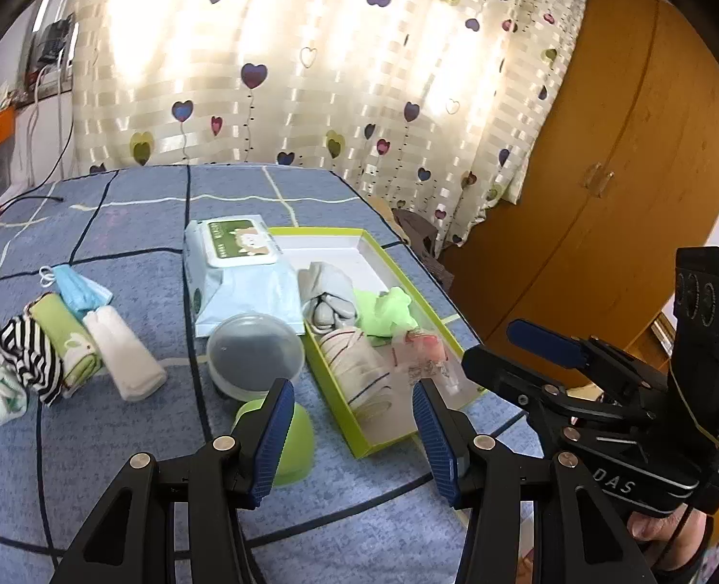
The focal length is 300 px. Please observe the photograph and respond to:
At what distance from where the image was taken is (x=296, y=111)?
0.585 m

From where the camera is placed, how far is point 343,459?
20.7cm

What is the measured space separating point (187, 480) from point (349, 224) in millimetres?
465

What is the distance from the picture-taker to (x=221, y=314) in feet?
0.727

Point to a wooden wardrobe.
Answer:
(594, 180)

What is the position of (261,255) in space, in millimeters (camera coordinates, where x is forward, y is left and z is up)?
(247, 85, 32)

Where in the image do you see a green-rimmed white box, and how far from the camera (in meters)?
(382, 257), 0.404 meters

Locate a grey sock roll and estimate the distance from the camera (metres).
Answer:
(329, 296), 0.288 metres

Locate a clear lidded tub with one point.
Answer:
[255, 353]

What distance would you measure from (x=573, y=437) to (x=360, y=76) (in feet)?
2.496

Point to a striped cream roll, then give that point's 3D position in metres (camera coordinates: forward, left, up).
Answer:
(358,373), at (0.227, 0.001, -0.063)

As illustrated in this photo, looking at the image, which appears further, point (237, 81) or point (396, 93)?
point (396, 93)

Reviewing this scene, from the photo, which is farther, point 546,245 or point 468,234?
point 468,234

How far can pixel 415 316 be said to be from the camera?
0.359m

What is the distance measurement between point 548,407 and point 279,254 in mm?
237

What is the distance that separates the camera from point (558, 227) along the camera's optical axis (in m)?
0.803

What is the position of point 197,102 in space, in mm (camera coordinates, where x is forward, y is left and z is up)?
(445, 323, 394)

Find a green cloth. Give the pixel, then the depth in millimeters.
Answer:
(384, 310), 327 millimeters

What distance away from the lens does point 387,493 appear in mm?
194

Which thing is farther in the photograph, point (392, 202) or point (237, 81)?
point (392, 202)

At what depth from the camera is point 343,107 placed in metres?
0.634

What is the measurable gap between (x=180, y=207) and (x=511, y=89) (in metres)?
0.974

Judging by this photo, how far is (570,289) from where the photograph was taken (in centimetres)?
79.0
